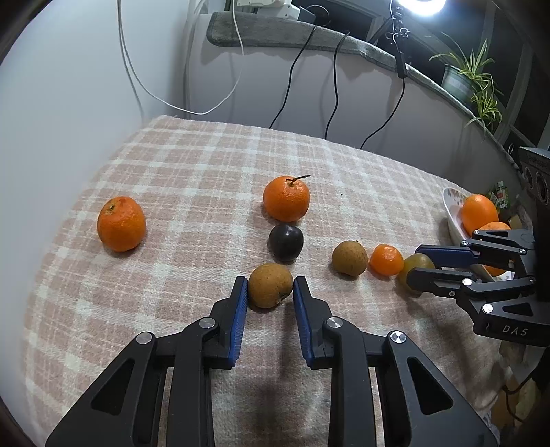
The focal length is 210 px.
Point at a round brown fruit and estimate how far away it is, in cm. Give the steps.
Pixel: (270, 283)
Edges: (269, 308), (271, 263)
Apparent span = √((271 − 269)² + (308 − 263)²) = 45 px
True span ≈ 2.6 cm
Distance = focal length × true span / apparent span = 210 × 2.6 / 45 = 12.1 cm
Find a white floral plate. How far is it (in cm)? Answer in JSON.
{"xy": [451, 200], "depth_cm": 22.9}
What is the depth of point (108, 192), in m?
0.155
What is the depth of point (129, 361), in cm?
5.1
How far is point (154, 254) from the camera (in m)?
0.131
